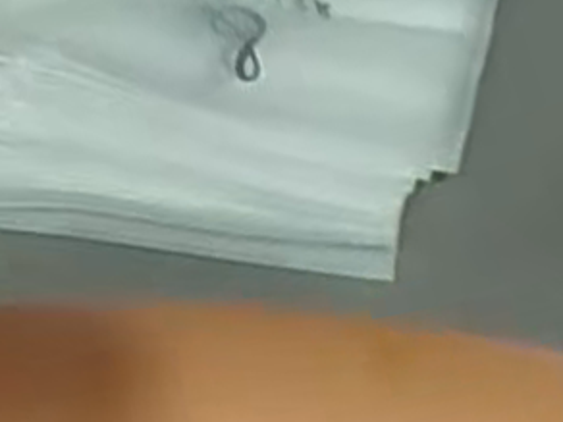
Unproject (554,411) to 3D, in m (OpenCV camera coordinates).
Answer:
(0.047, 0.035, 0.253)

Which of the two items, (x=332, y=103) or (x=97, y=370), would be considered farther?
(x=332, y=103)

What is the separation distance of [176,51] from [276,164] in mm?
81

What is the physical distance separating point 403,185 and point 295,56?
0.351 feet

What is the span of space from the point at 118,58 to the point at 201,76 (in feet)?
0.120

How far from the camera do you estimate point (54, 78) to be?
0.627m

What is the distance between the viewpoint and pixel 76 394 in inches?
10.01

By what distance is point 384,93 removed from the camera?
64.5 centimetres

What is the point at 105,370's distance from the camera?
0.842 ft

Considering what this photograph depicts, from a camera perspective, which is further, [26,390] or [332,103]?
[332,103]

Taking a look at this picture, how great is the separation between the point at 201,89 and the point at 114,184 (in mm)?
56

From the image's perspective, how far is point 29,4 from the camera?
668 millimetres

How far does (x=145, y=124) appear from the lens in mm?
608

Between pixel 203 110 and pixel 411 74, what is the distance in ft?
0.322

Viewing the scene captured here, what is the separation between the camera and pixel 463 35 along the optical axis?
646 millimetres

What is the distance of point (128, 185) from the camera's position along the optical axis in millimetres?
609

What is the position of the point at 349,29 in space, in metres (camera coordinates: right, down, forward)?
(0.031, -0.083, 0.681)

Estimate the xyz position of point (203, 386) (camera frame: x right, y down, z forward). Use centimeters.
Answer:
(-1.3, 3.0, 25.0)

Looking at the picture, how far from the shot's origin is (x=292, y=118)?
64.5 centimetres
